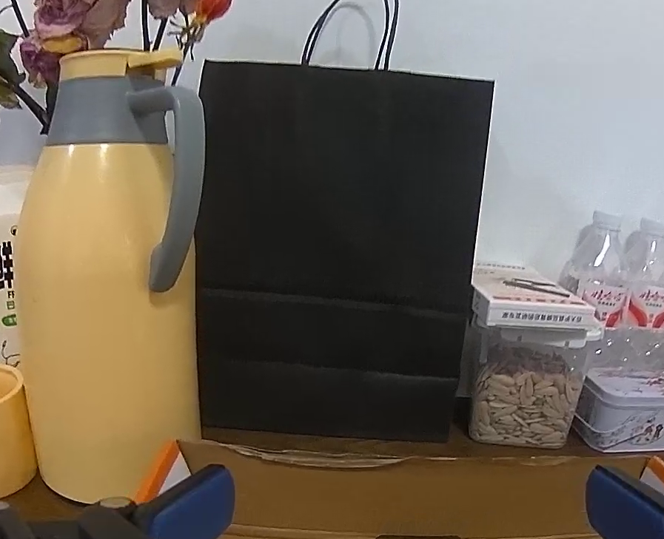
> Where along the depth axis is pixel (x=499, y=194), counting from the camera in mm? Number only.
569
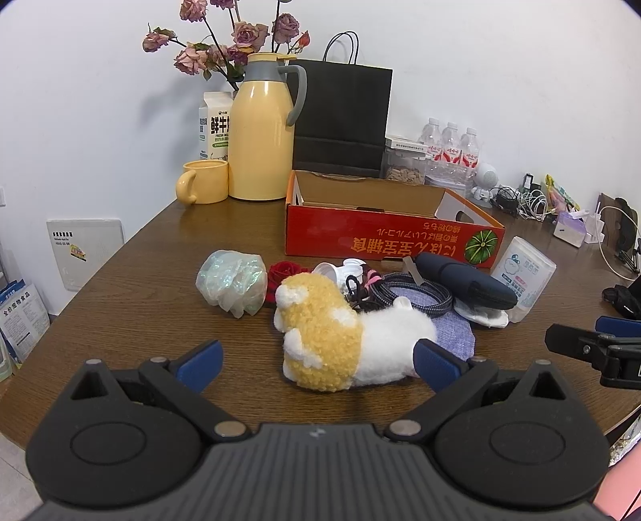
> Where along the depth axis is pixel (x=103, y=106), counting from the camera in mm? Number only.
674
